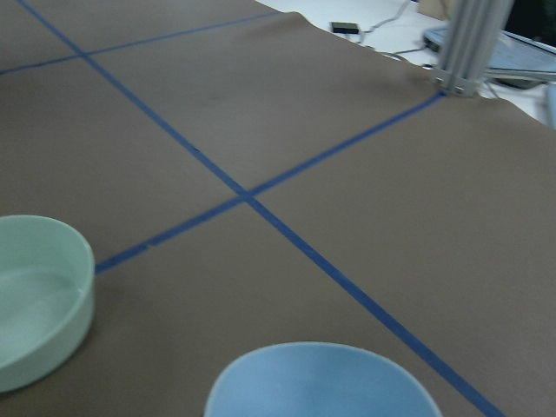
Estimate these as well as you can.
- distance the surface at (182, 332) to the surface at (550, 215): 14.2 inches
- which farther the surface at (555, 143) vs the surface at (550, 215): the surface at (555, 143)
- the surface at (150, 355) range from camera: 10.3 inches
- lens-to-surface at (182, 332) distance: 10.8 inches
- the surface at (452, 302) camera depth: 12.1 inches
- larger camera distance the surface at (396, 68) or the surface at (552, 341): the surface at (396, 68)
